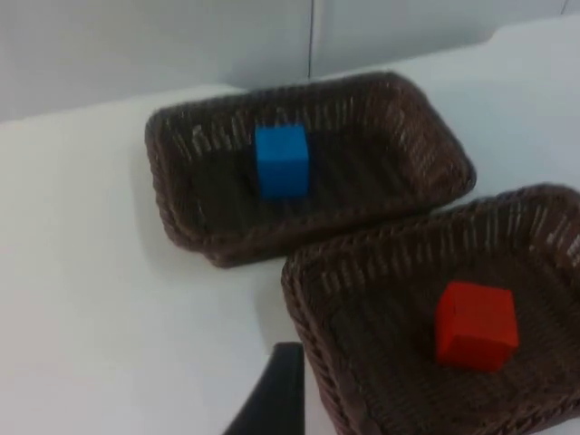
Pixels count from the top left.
Question: Seen from the camera, is the motion right or left when the hand shifts sideways from where the blue cube at [281, 145] is to where the red cube at [476, 325] is?
Answer: right

Question: Put a dot at the midpoint of the blue cube at [281, 145] and the red cube at [476, 325]: is the blue cube at [281, 145] to the dot's left or right?
Answer: left

